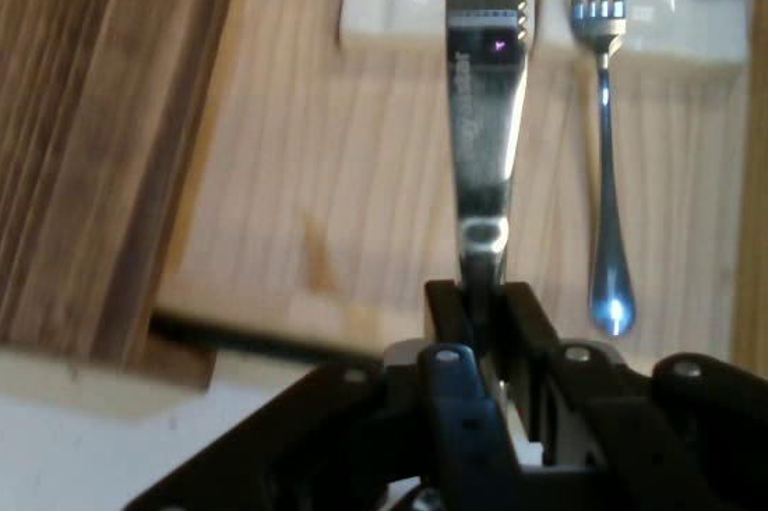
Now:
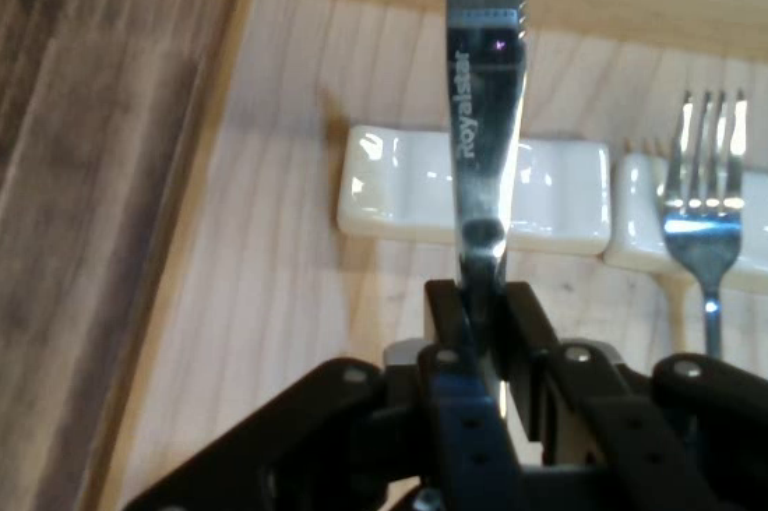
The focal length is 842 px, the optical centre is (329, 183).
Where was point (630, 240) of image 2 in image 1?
[549, 37]
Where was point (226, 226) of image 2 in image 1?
[258, 48]
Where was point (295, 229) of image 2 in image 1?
[308, 48]
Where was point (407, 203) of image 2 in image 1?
[390, 17]
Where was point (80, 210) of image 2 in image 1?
out of view
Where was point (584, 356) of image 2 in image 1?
on the gripper
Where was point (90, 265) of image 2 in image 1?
[179, 9]
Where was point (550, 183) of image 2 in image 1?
out of view
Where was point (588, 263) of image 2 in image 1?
hidden
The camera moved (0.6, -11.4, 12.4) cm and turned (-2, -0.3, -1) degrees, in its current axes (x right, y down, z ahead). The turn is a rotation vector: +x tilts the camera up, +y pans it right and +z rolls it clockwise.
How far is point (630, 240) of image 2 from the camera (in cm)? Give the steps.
Same point in image 1: (549, 37)
Lens distortion: small
With the camera's turn undone = (549, 37) rotated by (2, 0.3, 1) degrees = (558, 10)
Disparity in y = 10 - 240 = -230 px
Pixels from centre = 10 - 183 = -173 px
Depth = (focal length × move down - pixels from centre × move ahead) / disparity = (842 × (-11.4) - (-173) × 12.4) / (-230) = (-9598.8 - (-2145.2)) / (-230) = -7453.6 / (-230) = 32.4 cm
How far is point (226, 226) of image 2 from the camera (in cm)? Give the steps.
Same point in image 1: (258, 48)
Lens distortion: small
With the camera's turn undone = (258, 48) rotated by (2, 0.3, 1) degrees = (265, 17)
Disparity in y = 17 - 226 = -209 px
Pixels from centre = 17 - 183 = -166 px
Depth = (focal length × move down - pixels from centre × move ahead) / disparity = (842 × (-11.4) - (-166) × 12.4) / (-209) = (-9598.8 - (-2058.4)) / (-209) = -7540.4 / (-209) = 36.1 cm
